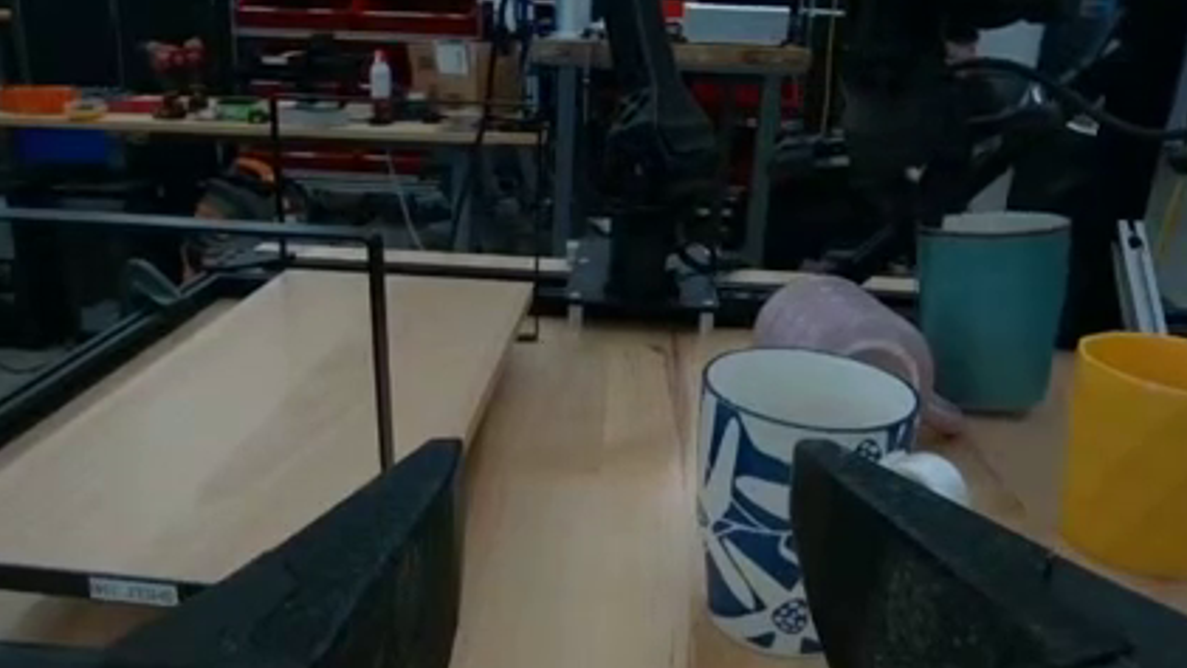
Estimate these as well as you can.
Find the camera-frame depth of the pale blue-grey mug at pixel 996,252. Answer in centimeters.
The camera is separated from the pale blue-grey mug at pixel 996,252 by 58 cm.
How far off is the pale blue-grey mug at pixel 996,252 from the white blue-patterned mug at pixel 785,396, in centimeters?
The straight-line distance between the white blue-patterned mug at pixel 785,396 and the pale blue-grey mug at pixel 996,252 is 30 cm.
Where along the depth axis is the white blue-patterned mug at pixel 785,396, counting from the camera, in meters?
Looking through the camera, the white blue-patterned mug at pixel 785,396 is about 0.36 m away.
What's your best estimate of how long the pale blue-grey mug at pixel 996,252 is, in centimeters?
End to end, the pale blue-grey mug at pixel 996,252 spans about 13 cm.
